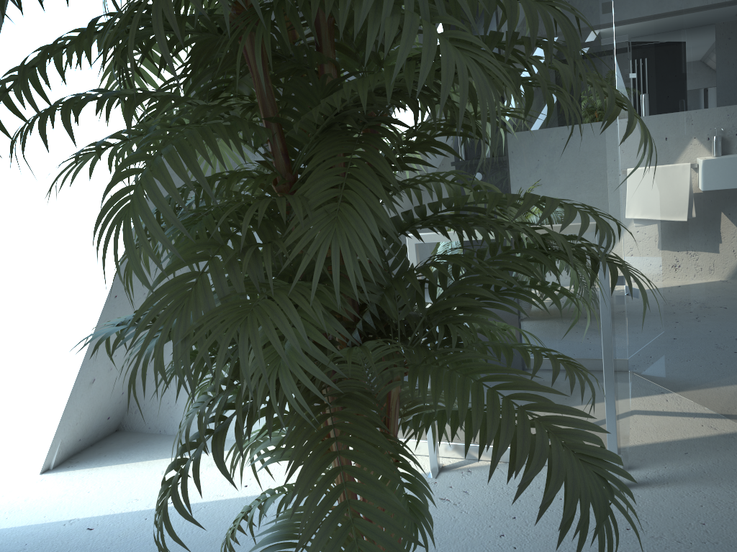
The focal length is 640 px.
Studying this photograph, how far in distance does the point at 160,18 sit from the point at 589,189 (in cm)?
170

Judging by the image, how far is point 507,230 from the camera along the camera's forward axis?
1.10 m

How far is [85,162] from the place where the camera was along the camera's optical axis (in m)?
1.01

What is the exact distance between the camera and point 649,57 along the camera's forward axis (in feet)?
8.46

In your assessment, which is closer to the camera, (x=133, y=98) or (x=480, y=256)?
(x=133, y=98)

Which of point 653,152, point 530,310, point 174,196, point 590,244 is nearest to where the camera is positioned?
point 174,196

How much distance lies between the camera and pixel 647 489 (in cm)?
202

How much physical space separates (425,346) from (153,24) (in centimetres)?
65

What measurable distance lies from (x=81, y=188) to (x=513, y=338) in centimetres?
174

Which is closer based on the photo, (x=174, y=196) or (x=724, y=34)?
(x=174, y=196)

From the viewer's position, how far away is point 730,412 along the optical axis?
2421 mm

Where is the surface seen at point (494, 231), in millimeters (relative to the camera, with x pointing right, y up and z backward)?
(210, 75, -1060)

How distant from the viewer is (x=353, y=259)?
844 mm

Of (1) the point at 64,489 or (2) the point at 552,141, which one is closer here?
(2) the point at 552,141

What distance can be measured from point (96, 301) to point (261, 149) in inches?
32.5

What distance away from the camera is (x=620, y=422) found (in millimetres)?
2519

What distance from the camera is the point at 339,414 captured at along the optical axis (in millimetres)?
970

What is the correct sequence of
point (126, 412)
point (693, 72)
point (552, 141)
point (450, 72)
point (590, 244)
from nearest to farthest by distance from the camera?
point (450, 72) < point (590, 244) < point (552, 141) < point (693, 72) < point (126, 412)

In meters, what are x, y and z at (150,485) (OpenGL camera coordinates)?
(-0.83, -0.80, -2.44)

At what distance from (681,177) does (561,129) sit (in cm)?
80

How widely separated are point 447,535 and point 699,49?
1905 millimetres

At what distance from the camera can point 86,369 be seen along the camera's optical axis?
2473 millimetres

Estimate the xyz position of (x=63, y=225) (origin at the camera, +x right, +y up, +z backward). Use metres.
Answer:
(-1.10, 0.18, -2.31)
